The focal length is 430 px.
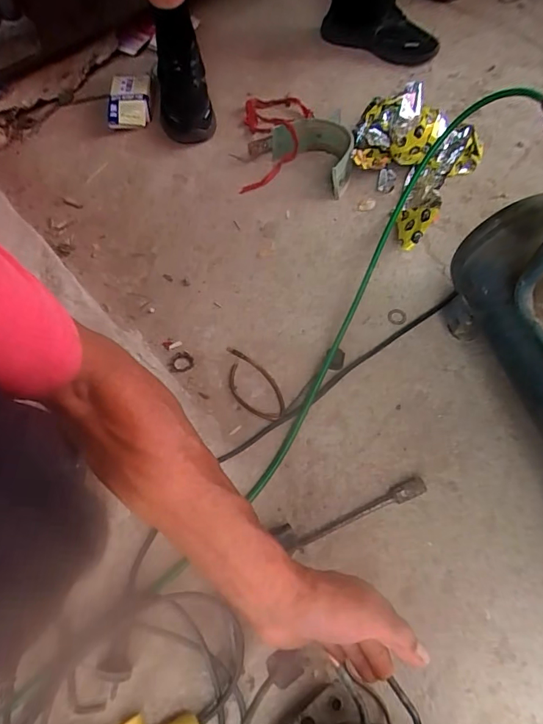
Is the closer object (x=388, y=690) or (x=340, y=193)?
(x=388, y=690)

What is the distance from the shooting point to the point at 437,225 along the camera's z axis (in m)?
0.760

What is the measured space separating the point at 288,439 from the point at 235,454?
2.88 inches

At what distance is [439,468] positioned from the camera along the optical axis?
0.562 metres

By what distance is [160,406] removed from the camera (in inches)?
13.88

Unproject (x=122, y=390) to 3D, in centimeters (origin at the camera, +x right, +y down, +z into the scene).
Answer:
(-11.7, 2.3, 33.5)

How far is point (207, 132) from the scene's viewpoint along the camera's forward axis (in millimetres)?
887

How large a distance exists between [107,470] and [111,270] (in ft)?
1.633

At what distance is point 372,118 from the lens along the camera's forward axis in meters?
0.767

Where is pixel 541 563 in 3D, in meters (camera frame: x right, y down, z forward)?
(0.320, 0.238, 0.505)

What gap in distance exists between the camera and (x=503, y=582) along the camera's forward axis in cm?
49.9

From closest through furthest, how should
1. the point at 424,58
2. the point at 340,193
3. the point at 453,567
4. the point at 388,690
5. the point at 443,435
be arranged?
the point at 388,690 < the point at 453,567 < the point at 443,435 < the point at 340,193 < the point at 424,58

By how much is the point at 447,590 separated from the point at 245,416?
1.075ft

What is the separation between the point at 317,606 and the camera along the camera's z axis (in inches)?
12.50

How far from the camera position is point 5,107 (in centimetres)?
90.4

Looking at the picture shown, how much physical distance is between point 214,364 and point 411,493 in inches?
12.90

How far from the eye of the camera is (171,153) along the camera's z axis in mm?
904

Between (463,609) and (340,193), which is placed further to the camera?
(340,193)

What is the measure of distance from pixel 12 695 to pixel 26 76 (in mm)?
1070

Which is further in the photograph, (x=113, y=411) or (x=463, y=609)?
(x=463, y=609)

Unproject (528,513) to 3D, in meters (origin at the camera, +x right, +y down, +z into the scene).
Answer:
(0.321, 0.188, 0.532)

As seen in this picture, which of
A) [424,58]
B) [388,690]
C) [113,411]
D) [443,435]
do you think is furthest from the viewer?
[424,58]

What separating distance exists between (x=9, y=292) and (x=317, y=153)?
0.745 metres
